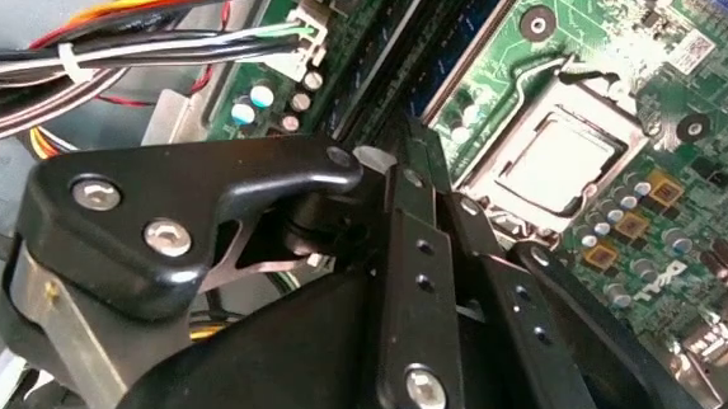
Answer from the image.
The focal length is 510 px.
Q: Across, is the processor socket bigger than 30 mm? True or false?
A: true
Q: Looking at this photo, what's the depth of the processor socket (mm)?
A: 185
